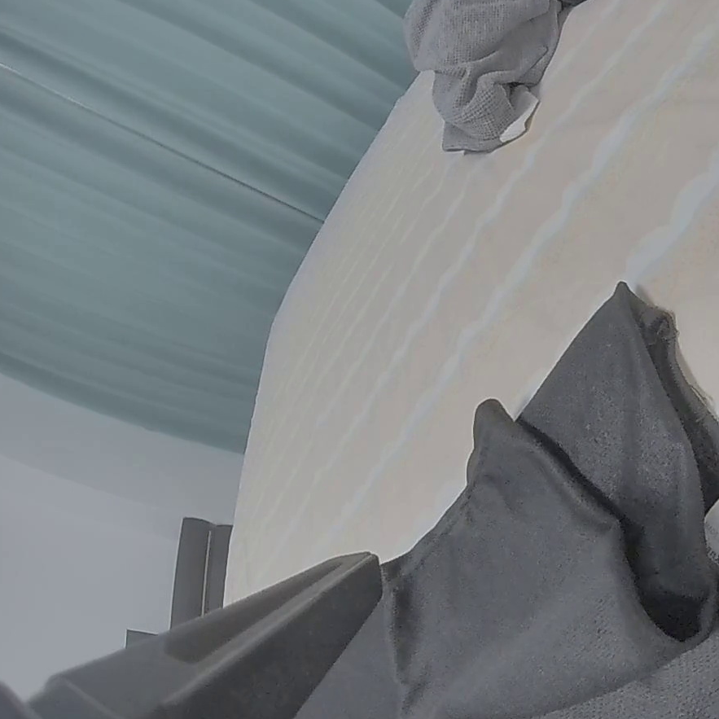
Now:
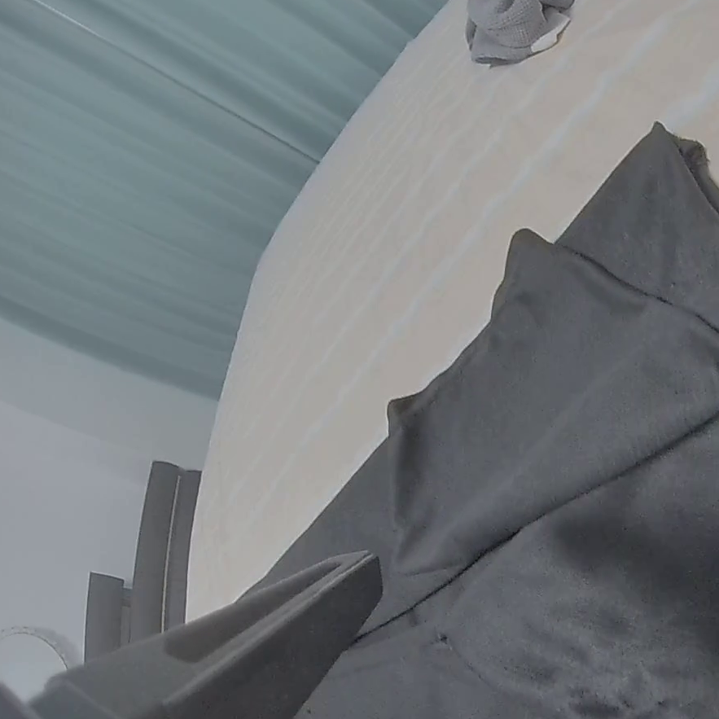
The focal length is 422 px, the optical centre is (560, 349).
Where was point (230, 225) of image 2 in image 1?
[240, 287]
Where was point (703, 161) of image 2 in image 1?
[671, 335]
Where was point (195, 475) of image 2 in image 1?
[225, 530]
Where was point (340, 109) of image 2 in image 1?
[339, 168]
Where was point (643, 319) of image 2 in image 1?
[601, 548]
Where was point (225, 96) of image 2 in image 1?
[224, 163]
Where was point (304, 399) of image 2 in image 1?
[313, 501]
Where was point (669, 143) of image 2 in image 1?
[631, 316]
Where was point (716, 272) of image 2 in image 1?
[676, 499]
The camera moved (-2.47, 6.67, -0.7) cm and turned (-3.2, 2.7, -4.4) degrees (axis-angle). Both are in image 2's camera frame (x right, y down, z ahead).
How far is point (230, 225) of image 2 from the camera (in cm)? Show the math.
Match in image 1: (240, 287)
Lens distortion: too large to triangulate
Depth by eye ≈ 139.6 cm
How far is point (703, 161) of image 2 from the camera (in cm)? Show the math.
Match in image 1: (671, 335)
Lens distortion: too large to triangulate
Depth by eye ≈ 16.5 cm
